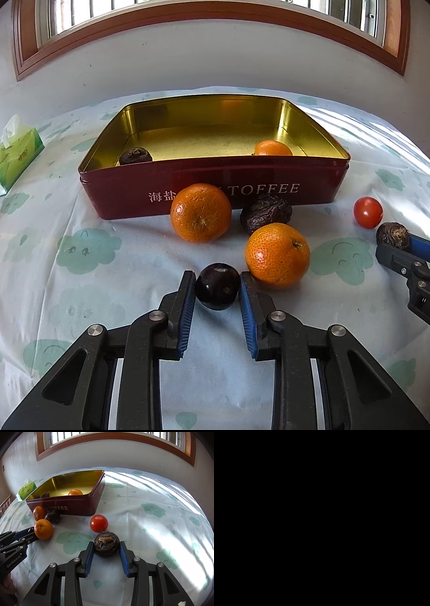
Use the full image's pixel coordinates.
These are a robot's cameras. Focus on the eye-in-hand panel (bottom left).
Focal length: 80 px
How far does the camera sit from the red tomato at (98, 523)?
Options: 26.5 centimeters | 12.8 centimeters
12.8 centimeters
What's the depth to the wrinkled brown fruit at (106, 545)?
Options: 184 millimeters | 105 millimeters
105 millimeters
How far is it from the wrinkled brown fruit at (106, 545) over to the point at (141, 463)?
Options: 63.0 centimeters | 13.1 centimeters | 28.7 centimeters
63.0 centimeters
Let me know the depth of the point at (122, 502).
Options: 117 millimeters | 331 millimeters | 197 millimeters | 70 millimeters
197 millimeters
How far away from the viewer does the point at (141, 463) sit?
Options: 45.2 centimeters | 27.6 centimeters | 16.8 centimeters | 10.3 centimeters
45.2 centimeters
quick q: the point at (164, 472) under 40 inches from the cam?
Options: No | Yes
Yes
